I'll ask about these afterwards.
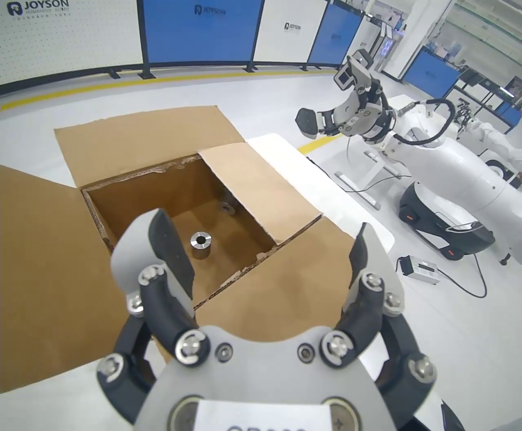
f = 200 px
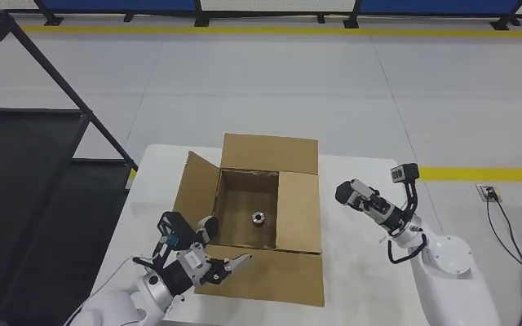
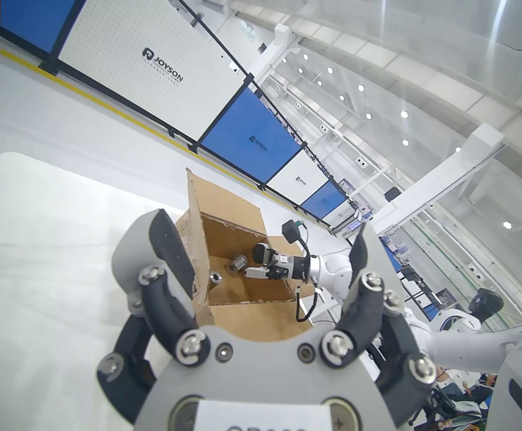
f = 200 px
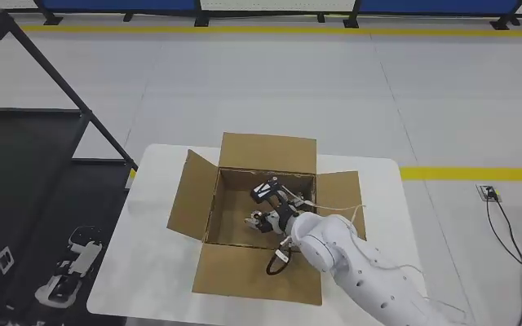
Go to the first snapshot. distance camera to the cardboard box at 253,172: 372 millimetres
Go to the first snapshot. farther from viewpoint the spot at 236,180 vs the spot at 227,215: The spot at 227,215
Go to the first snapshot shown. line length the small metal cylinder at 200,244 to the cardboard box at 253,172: 174 millimetres
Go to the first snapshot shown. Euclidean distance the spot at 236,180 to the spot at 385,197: 1828 millimetres
